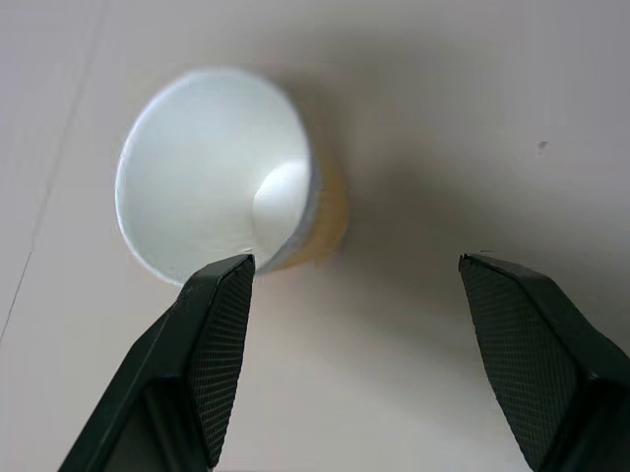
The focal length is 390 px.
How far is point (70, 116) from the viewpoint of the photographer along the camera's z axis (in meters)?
0.294

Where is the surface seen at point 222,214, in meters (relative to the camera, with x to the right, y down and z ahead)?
(-0.045, -0.011, 0.191)

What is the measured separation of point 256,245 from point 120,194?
0.238ft

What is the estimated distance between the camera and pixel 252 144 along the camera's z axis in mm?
178

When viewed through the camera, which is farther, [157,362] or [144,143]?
[144,143]

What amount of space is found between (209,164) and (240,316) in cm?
10.3

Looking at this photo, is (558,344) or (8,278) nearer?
(558,344)

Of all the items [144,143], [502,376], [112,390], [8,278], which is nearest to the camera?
[112,390]

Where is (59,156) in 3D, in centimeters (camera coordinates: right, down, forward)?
(-19.8, -6.3, 29.7)

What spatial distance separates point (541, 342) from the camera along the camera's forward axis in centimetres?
6.8

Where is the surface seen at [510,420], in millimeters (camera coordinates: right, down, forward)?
(40, 38, 79)

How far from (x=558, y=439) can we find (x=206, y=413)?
0.060 meters

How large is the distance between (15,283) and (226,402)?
326mm

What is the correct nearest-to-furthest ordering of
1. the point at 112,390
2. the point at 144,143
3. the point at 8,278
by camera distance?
1. the point at 112,390
2. the point at 144,143
3. the point at 8,278

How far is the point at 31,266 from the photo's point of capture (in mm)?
306

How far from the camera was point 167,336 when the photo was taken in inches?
2.58

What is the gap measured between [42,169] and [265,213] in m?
0.217

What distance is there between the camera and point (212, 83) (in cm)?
14.1

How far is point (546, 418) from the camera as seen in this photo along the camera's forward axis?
0.220ft

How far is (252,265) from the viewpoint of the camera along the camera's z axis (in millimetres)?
102

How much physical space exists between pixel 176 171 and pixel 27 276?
232 mm

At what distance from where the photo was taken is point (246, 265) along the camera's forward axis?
96 millimetres

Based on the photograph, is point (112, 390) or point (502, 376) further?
point (502, 376)
